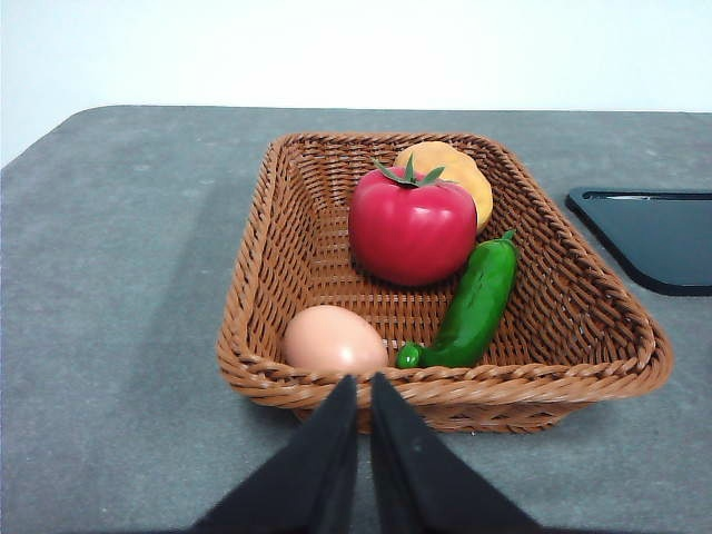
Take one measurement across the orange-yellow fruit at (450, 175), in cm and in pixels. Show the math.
Actual span ~ 7.6 cm
Edge pixels: (412, 145), (492, 207)
Span in the image = sqrt((492 - 412)**2 + (207 - 145)**2) = 101 px
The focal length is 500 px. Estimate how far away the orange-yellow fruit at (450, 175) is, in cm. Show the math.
Distance = focal length * actual span / span in the image = 500 * 7.6 / 101 = 37.6 cm
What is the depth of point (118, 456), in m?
0.24
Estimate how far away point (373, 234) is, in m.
0.32
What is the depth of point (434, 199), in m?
0.31
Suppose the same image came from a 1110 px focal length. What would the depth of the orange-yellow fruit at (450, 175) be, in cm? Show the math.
Distance = focal length * actual span / span in the image = 1110 * 7.6 / 101 = 83.5 cm
